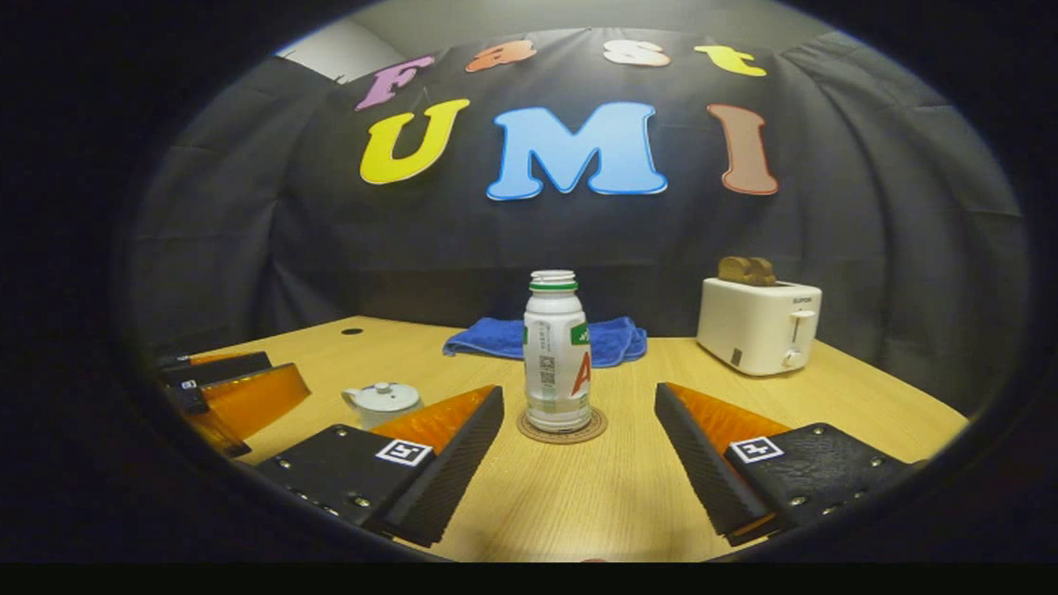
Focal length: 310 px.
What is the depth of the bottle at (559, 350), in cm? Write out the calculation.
Physical size ≈ 5.4 cm
Edges: (523, 352), (590, 349)
Size in the image = √((590 − 523)² + (352 − 349)²) = 67 px
Distance = focal length × physical size / size in the image = 310 × 5.4 / 67 = 25.0 cm
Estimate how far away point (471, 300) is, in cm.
63.9
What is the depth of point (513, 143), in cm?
57.1
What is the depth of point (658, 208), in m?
0.55
